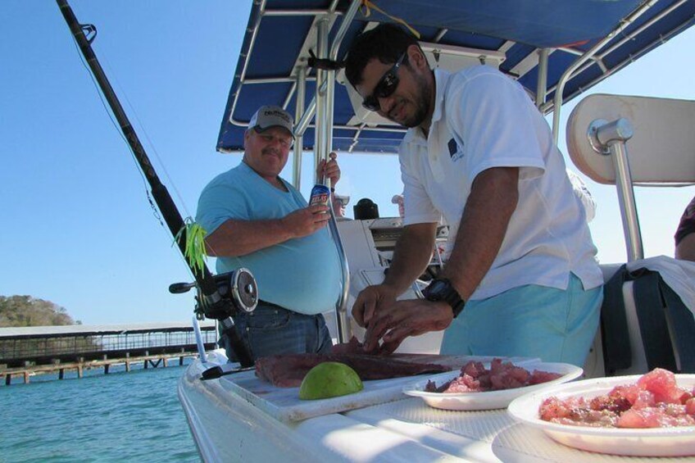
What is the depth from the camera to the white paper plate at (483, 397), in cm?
82.9
